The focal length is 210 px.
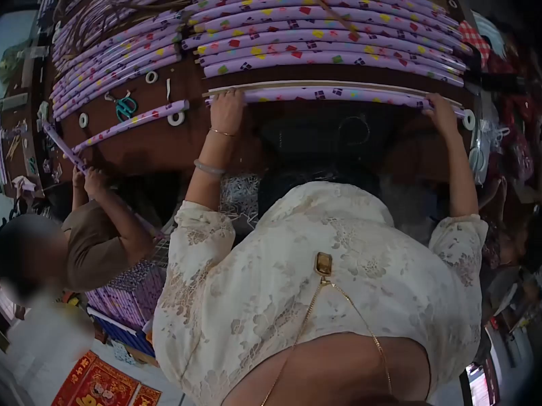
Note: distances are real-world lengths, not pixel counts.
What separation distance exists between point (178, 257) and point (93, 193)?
0.499 metres

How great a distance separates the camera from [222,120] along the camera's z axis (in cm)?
38.7

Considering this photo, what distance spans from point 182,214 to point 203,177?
0.081 m

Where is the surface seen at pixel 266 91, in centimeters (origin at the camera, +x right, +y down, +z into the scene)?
(-0.6, -25.1, 41.8)

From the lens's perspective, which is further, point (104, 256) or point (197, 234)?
point (104, 256)

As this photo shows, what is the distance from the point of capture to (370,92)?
1.276ft

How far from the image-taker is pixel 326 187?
339 mm

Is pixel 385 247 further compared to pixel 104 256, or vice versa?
pixel 104 256

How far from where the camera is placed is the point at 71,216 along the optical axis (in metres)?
0.484

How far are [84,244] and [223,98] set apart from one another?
23.27 inches

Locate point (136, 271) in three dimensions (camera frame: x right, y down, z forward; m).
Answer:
(-0.901, 0.461, 1.134)

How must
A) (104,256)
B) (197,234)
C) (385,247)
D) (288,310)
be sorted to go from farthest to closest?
(104,256) > (197,234) > (385,247) > (288,310)

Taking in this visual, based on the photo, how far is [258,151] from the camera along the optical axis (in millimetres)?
513

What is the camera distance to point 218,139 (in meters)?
0.386

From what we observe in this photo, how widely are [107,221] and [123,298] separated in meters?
0.823

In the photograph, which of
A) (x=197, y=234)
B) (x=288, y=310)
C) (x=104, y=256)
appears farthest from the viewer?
(x=104, y=256)

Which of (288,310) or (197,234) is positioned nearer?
(288,310)

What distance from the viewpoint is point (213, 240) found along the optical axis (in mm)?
276

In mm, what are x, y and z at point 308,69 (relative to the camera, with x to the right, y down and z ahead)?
(90, -302, 396)

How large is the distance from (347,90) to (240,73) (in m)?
0.249

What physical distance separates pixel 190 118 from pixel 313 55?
0.347 meters

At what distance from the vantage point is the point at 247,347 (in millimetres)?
139

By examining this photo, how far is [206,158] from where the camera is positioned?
14.92 inches
